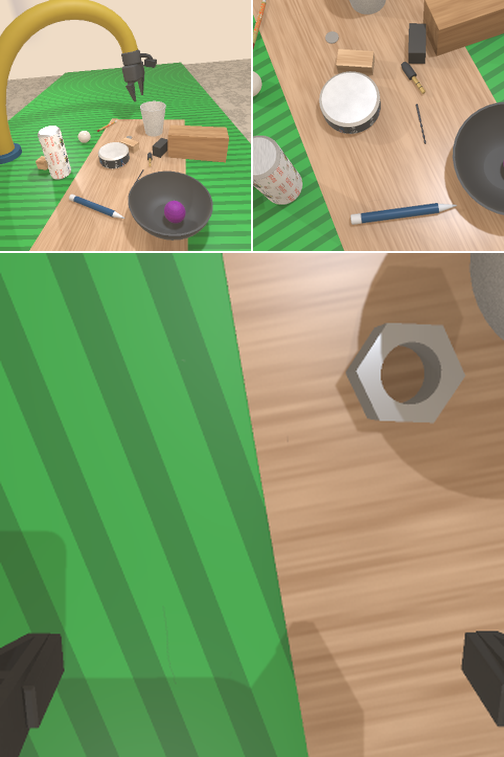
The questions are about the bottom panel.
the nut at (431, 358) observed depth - 18 centimeters
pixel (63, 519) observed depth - 19 centimeters
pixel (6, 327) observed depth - 18 centimeters
